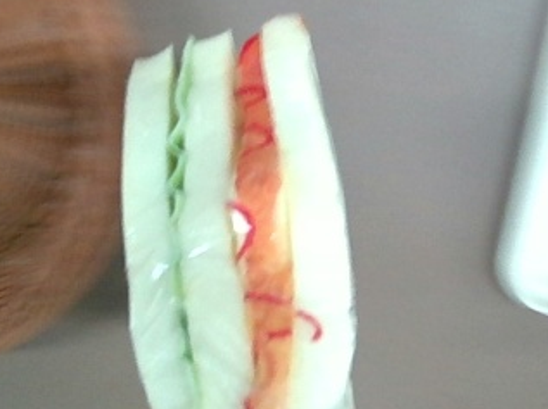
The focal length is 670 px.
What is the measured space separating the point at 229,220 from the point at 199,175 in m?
0.012

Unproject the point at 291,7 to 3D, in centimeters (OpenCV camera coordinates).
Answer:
(1.0, -10.8, 36.2)

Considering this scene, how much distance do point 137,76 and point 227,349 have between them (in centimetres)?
6.6

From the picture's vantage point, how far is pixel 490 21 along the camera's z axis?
1.175ft

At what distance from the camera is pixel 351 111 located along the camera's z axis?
37.7cm

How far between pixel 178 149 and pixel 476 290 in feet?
1.006

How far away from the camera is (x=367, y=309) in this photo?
412 millimetres

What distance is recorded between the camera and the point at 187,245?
134 mm

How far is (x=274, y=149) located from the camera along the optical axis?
0.452 feet

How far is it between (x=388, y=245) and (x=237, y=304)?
279 millimetres

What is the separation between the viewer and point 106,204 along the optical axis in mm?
347

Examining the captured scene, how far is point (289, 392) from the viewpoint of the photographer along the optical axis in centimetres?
12.9

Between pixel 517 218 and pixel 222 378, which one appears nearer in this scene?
pixel 222 378

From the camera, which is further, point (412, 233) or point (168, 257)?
point (412, 233)

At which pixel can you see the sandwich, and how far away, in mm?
(237,254), 132 mm

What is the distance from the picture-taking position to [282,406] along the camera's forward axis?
0.129 metres

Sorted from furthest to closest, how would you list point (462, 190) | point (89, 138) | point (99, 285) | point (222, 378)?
point (99, 285) > point (462, 190) > point (89, 138) > point (222, 378)

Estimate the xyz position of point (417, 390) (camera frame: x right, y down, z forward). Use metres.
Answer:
(0.091, 0.118, 0.426)
